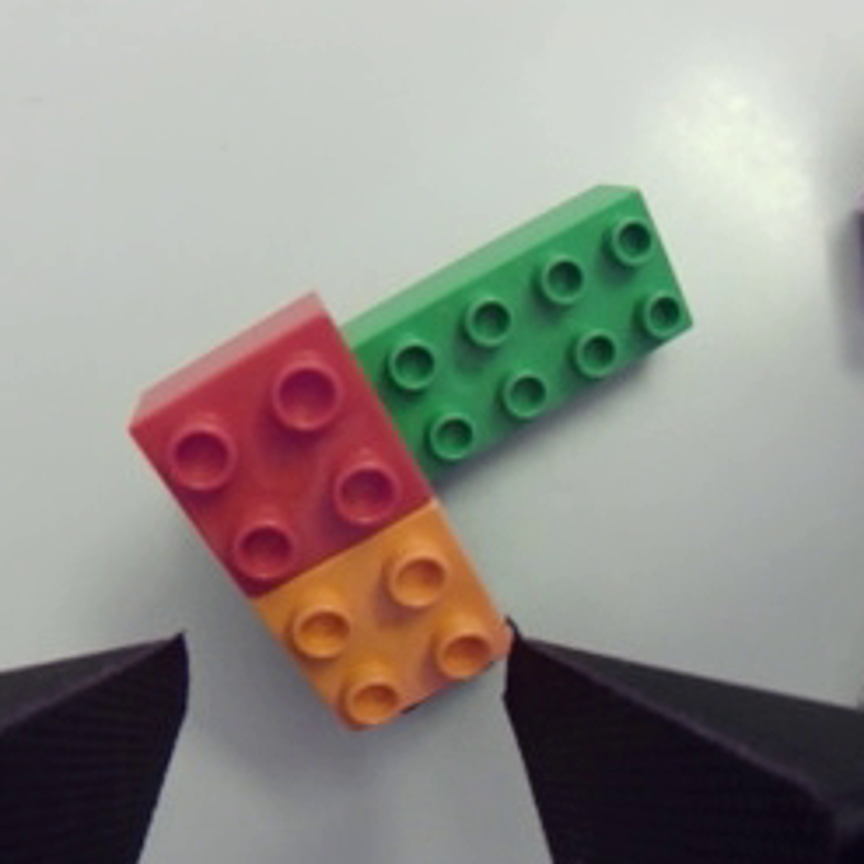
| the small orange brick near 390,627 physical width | 2.9 centimeters |
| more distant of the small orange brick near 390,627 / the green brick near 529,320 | the green brick |
